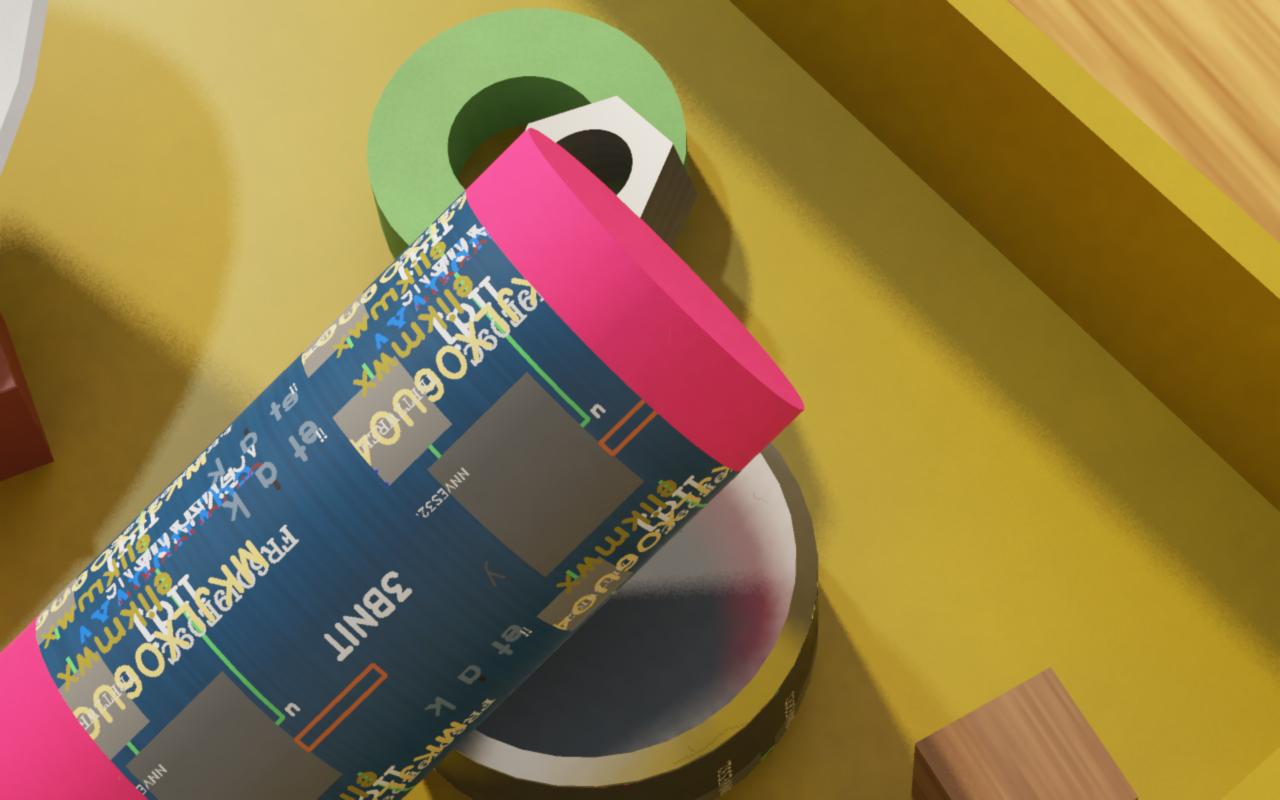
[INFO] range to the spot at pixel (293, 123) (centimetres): 69.2
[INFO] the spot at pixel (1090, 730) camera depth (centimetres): 59.4
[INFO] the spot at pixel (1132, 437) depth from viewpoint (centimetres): 65.0
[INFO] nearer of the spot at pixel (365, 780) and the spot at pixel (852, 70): spot at pixel (365, 780)
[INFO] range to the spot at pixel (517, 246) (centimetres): 53.5
